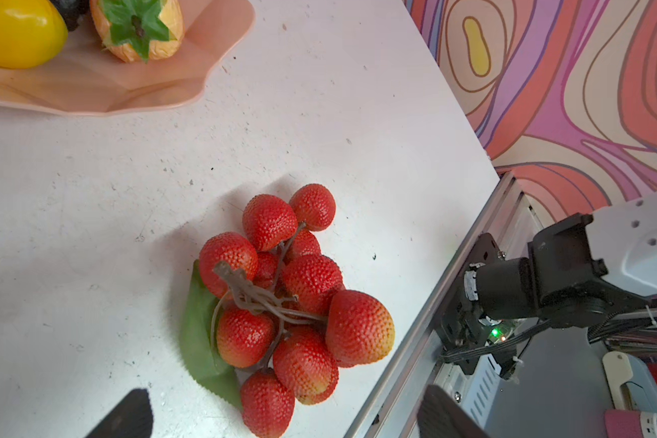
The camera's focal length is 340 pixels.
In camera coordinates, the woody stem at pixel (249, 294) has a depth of 17 centimeters.
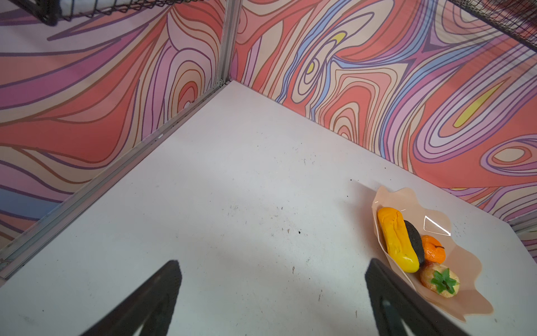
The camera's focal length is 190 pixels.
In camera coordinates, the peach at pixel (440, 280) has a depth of 34 centimeters.
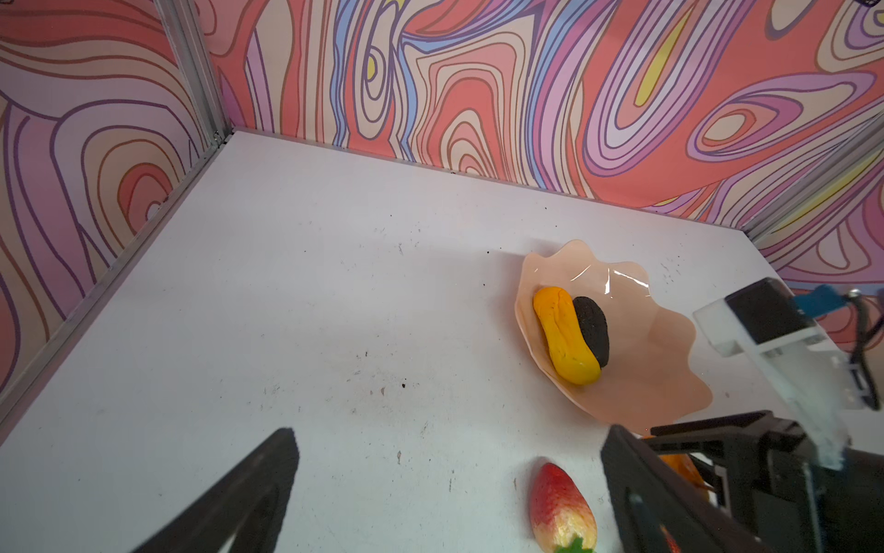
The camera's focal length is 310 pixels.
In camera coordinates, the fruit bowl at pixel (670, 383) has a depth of 38 centimeters.
